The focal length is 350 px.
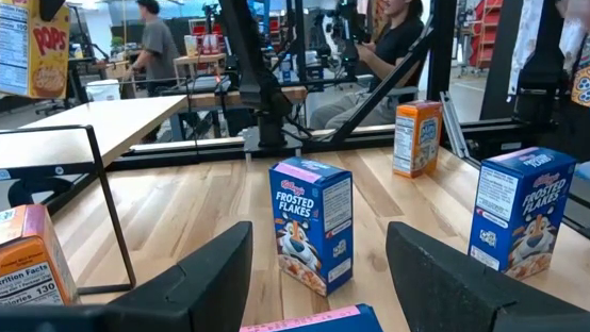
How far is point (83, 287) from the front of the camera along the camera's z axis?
1.212 ft

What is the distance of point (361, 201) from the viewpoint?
529mm

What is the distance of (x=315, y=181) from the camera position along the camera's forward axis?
30.0 centimetres

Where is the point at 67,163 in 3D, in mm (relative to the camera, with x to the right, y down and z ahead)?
(-209, -2, 314)

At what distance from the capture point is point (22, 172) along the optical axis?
0.312 m

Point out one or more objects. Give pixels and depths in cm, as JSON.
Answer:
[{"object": "blue box", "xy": [310, 223], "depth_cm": 31.7}]

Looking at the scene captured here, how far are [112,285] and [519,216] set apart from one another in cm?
41.5

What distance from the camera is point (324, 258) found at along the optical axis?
31.8 centimetres

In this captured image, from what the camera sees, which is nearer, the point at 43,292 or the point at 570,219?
the point at 43,292

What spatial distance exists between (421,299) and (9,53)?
1.730 ft

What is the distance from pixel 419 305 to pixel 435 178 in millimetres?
554

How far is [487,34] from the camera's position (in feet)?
14.750

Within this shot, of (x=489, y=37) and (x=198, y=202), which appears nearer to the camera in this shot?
(x=198, y=202)

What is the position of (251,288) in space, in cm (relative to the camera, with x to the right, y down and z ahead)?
(-4.5, 12.9, 35.6)

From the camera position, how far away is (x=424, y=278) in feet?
0.264

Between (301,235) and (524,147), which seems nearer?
(301,235)

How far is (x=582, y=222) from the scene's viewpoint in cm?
40.8

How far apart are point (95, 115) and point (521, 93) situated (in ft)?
2.818
